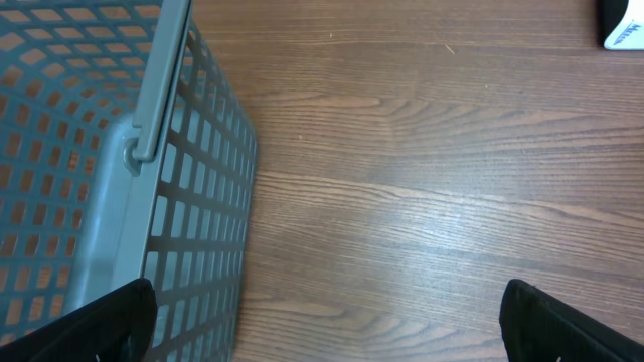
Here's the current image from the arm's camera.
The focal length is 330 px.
How far away from the viewer does the grey basket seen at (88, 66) sit?

Roughly 39.3 centimeters.

Looking at the gripper, is the grey basket off to its left or its right?

My answer: left.

How much up or down, in end-effector terms, separates the jaws' aim from the grey basket?

I'd say 2.5 centimeters up.

